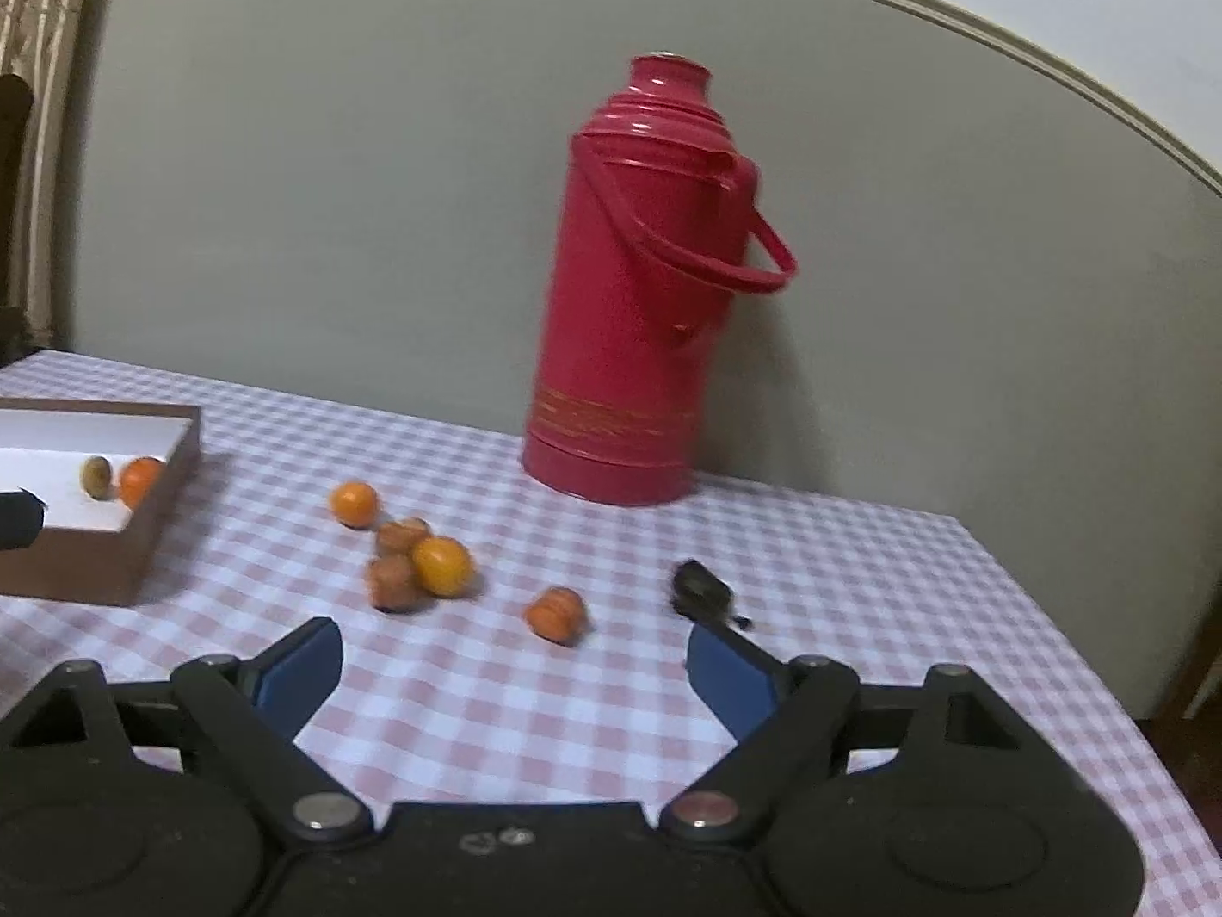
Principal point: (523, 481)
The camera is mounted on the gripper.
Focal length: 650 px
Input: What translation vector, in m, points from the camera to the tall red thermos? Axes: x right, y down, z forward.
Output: 0.088, -0.137, 0.455
